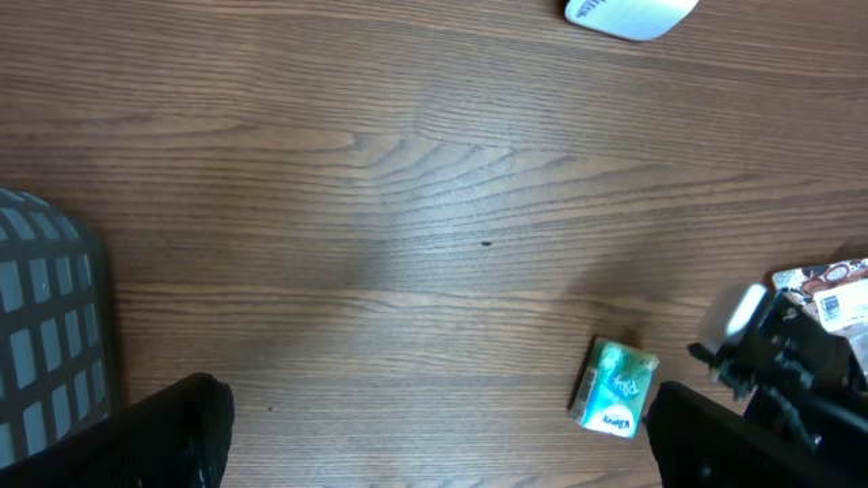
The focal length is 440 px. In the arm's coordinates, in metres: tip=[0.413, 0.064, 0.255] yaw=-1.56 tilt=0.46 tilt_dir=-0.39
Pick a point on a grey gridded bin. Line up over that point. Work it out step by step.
Grey gridded bin: pixel (58, 365)
Spot straight below the gripper: (374, 274)
Error right in the picture: about -0.171 m
Error up in the picture: about -0.037 m
Picture right, in the arm's axes = (cos(yaw), sin(yaw)) = (cos(-1.56), sin(-1.56)) = (0.011, -1.000)
Picture up, in the arm's axes = (-sin(yaw), cos(yaw)) = (1.000, 0.011)
Move = error right * picture right + error up * picture up = -0.171 * (0.011, -1.000) + (-0.037) * (1.000, 0.011) = (-0.039, 0.171) m
New position = tip + move = (0.413, 0.064) + (-0.039, 0.171) = (0.374, 0.235) m
Length of the move = sqrt((-0.039)^2 + 0.171^2) = 0.175 m
Lined up already (within 0.02 m)? 0.175 >= 0.02, so no
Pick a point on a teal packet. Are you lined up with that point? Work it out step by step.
Teal packet: pixel (619, 372)
Spot straight below the gripper: (374, 274)
Error right in the picture: about 0.200 m
Error up in the picture: about -0.081 m
Picture right, in the arm's axes = (cos(yaw), sin(yaw)) = (cos(-1.56), sin(-1.56)) = (0.011, -1.000)
Picture up, in the arm's axes = (-sin(yaw), cos(yaw)) = (1.000, 0.011)
Move = error right * picture right + error up * picture up = 0.200 * (0.011, -1.000) + (-0.081) * (1.000, 0.011) = (-0.079, -0.201) m
New position = tip + move = (0.413, 0.064) + (-0.079, -0.201) = (0.334, -0.137) m
Length of the move = sqrt((-0.079)^2 + (-0.201)^2) = 0.216 m
Lined up (within 0.02 m)? 0.216 >= 0.02, so no
